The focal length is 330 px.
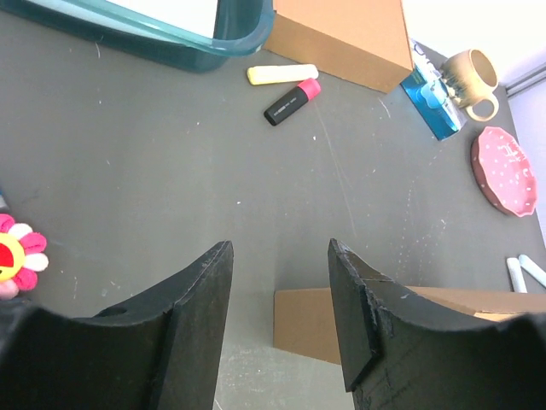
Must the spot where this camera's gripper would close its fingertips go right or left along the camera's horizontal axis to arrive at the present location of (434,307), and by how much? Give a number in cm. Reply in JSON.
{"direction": "right", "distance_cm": 3.6}

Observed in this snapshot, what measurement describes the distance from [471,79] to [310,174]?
1.222 feet

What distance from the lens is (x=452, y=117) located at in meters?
0.595

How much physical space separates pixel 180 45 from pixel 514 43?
29.90 inches

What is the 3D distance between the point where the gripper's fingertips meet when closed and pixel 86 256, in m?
0.237

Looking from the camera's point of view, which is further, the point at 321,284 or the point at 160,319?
the point at 321,284

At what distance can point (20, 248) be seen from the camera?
0.266 metres

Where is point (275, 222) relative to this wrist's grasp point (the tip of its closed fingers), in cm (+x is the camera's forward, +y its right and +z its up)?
(25.9, -0.4, -0.1)

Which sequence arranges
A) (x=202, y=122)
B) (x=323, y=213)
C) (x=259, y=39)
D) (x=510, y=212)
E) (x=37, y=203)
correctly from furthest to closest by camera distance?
(x=510, y=212) → (x=323, y=213) → (x=202, y=122) → (x=259, y=39) → (x=37, y=203)

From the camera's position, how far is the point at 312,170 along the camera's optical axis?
460mm

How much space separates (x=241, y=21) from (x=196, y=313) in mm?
418

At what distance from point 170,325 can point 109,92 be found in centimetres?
36.0

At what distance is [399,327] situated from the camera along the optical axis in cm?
6.2

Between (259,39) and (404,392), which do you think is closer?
(404,392)

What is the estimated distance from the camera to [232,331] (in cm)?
34.8

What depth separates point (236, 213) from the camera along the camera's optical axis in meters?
0.388

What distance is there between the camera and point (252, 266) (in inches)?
14.91

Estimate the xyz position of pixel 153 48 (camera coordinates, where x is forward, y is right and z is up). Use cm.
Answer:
(36.5, -13.6, 17.4)

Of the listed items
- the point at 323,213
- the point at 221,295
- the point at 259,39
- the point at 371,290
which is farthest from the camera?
the point at 323,213

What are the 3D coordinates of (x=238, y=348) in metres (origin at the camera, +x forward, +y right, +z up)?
(0.346, -0.040, -0.148)

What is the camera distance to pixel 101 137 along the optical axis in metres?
0.340

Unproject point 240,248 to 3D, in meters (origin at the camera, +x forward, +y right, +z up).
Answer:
(0.378, -0.042, -0.048)

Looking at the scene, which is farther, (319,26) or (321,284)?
(319,26)

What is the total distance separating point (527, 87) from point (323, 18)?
68.3cm

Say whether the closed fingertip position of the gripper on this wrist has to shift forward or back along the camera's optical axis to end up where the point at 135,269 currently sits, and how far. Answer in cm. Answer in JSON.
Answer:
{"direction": "forward", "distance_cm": 17.2}

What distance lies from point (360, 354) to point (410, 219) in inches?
18.68

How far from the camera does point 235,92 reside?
1.426ft
